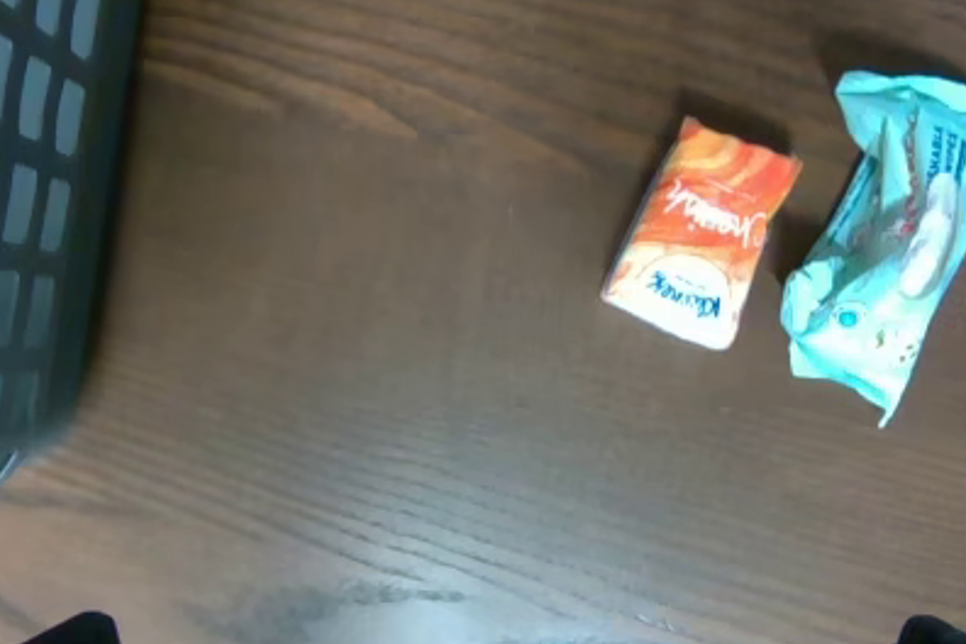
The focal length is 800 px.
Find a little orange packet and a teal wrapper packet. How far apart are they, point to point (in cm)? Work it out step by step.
Little orange packet: pixel (681, 276), depth ≈ 28.6 cm
Teal wrapper packet: pixel (947, 142), depth ≈ 27.0 cm
Gap across the image ≈ 9.9 cm
Depth gap = 28.6 - 27.0 = 1.6 cm
Distance = √(gap across the image² + depth gap²) = √(9.9² + 1.6²) = 10.0 cm
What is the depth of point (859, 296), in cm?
27.2
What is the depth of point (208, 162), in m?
0.338
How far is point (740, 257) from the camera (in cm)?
28.4
